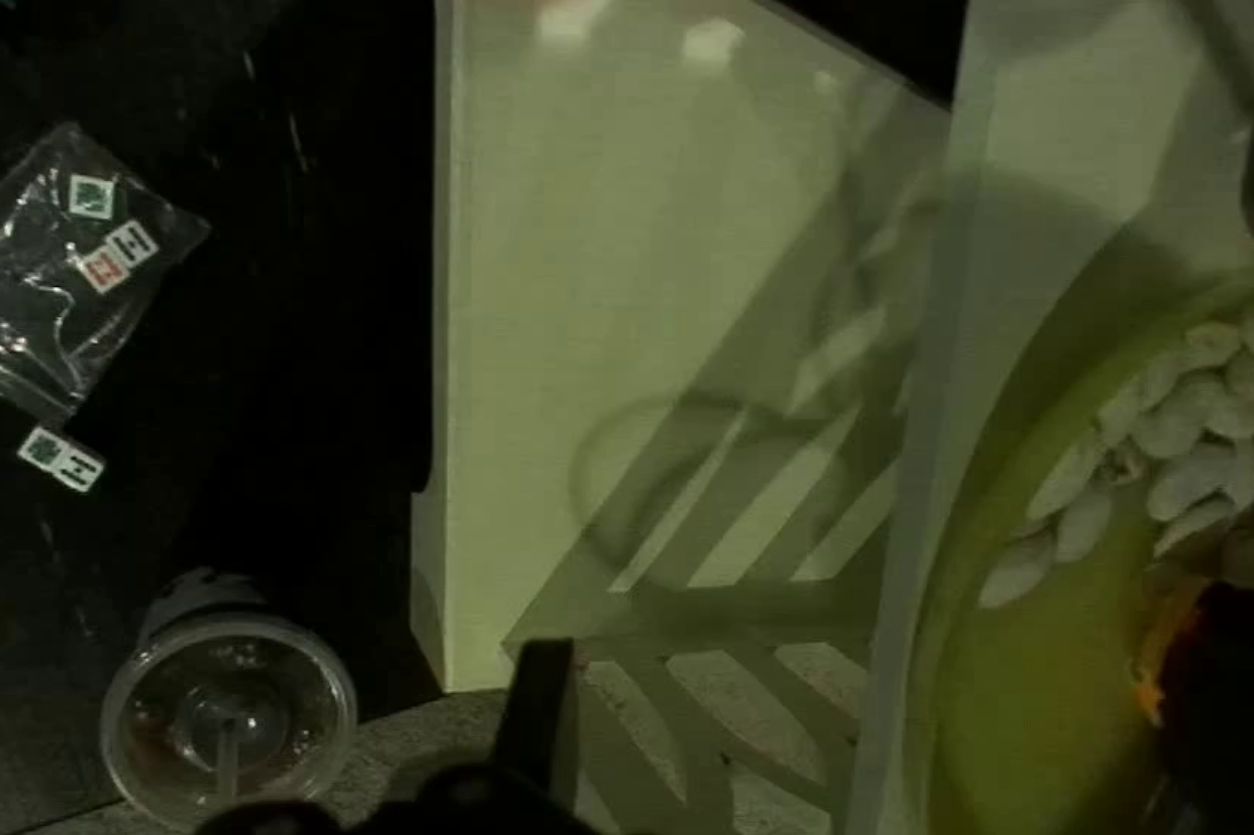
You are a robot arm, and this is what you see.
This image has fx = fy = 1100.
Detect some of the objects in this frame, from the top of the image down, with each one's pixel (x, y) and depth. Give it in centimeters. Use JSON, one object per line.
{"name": "white pumpkin seed", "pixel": [1208, 346], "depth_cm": 20.9}
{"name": "white pumpkin seed", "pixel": [1158, 377], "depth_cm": 20.5}
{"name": "white pumpkin seed", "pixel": [1117, 419], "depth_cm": 20.4}
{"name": "white pumpkin seed", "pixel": [1164, 433], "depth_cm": 21.3}
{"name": "white pumpkin seed", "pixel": [1203, 470], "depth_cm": 22.1}
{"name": "white pumpkin seed", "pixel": [1070, 475], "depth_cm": 20.4}
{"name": "white pumpkin seed", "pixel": [1209, 514], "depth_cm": 22.6}
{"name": "white pumpkin seed", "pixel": [1081, 525], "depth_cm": 21.4}
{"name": "white pumpkin seed", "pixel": [1025, 561], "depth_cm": 21.1}

